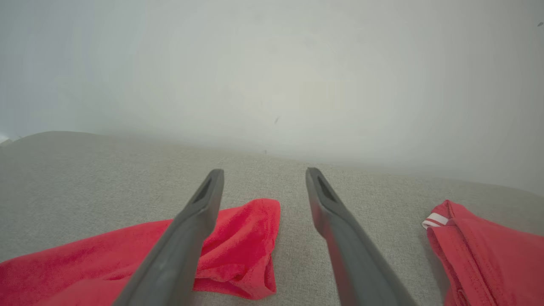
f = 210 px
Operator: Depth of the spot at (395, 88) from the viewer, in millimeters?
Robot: ~361 mm
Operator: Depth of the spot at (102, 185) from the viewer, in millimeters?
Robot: ~315 mm
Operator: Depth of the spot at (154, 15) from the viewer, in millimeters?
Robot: ~380 mm
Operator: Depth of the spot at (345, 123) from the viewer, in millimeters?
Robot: ~420 mm
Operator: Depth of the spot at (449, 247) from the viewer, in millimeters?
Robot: ~185 mm
